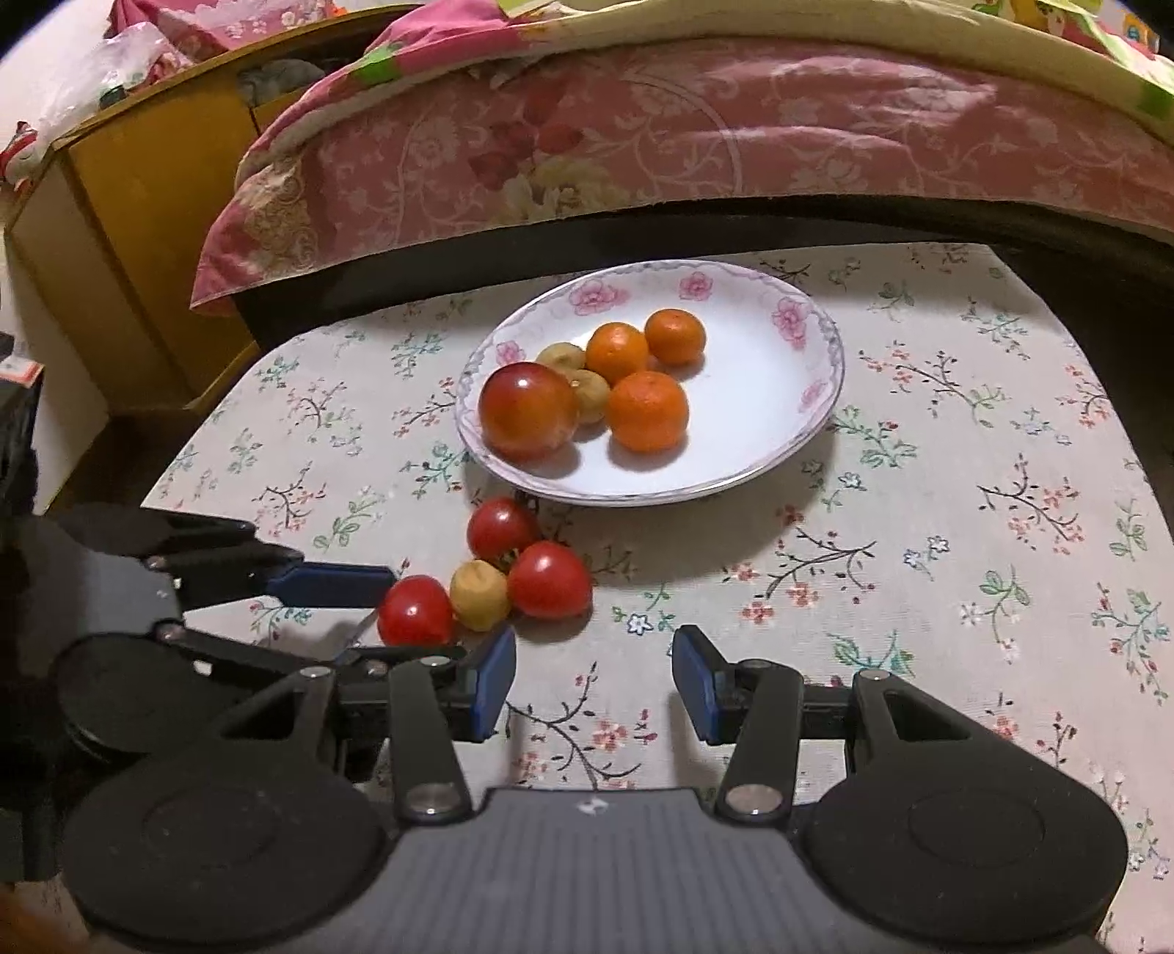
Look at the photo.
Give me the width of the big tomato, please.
4 cm.
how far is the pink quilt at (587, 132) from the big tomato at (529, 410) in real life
21 cm.
